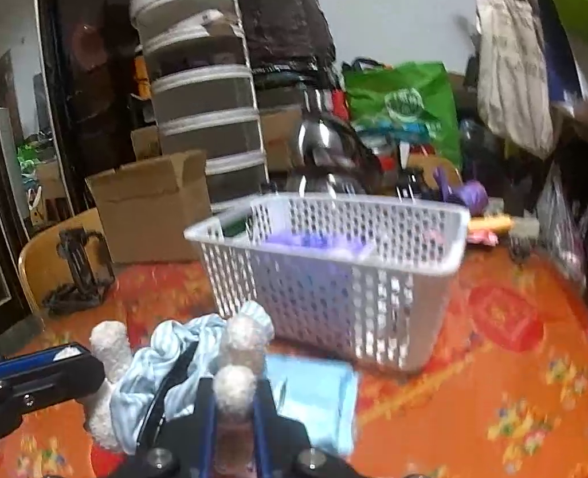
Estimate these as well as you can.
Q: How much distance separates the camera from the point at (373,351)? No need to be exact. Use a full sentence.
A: The camera sees the point at (373,351) at a depth of 13 inches.
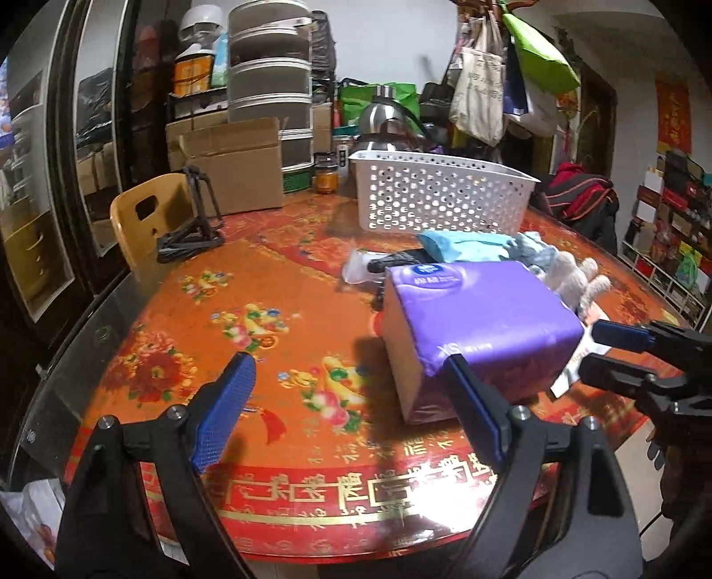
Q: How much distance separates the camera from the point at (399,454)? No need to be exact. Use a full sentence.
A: The camera sees the point at (399,454) at a depth of 6 inches.
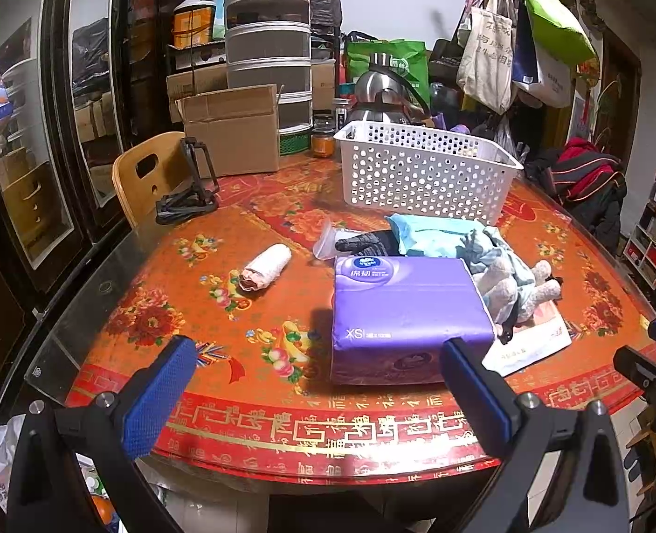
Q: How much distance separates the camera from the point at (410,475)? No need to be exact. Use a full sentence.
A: The camera sees the point at (410,475) at a depth of 6 inches.
